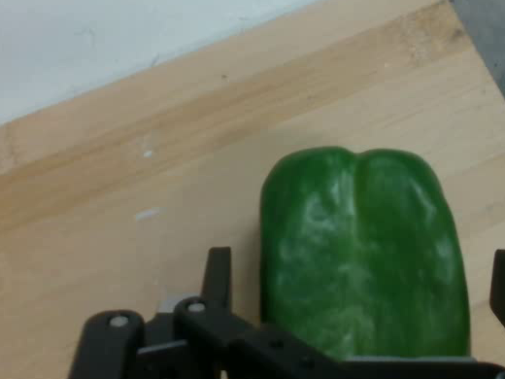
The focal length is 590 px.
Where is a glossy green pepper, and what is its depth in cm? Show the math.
Location: (362, 276)
Edge pixels: (262, 255), (460, 249)
Span in the image = √((460 − 262)² + (255 − 249)²) = 198 px
True span ≈ 5.8 cm
Depth = focal length × true span ÷ span in the image = 590 × 5.8 ÷ 198 = 17.3 cm
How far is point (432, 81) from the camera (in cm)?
25.5
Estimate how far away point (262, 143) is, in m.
0.247
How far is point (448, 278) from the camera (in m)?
0.168
